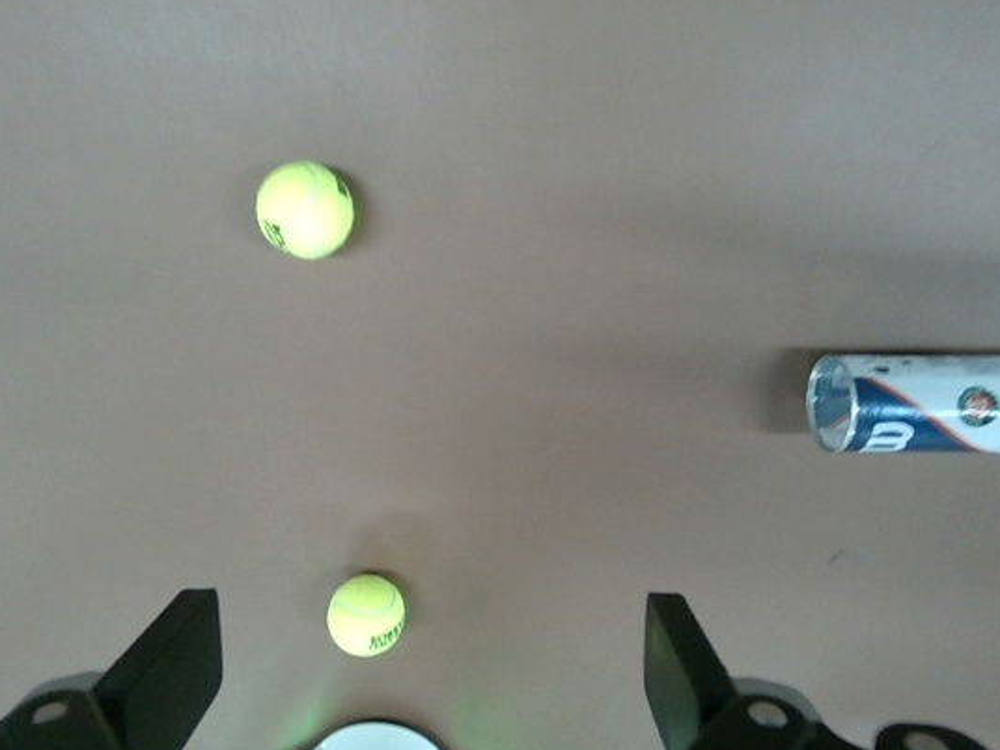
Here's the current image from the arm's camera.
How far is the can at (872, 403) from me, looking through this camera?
52.4 cm
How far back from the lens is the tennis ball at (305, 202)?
51.2 cm
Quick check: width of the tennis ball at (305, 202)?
6.9 cm
